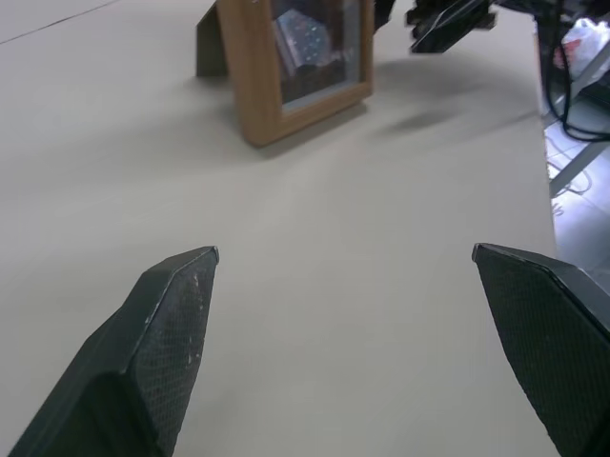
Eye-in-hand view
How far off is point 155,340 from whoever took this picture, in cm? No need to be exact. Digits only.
6
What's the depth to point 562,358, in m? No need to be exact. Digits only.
0.07
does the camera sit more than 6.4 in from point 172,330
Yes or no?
no
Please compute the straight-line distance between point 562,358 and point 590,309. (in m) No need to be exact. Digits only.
0.01
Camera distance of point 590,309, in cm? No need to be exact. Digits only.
6
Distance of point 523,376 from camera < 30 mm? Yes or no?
no
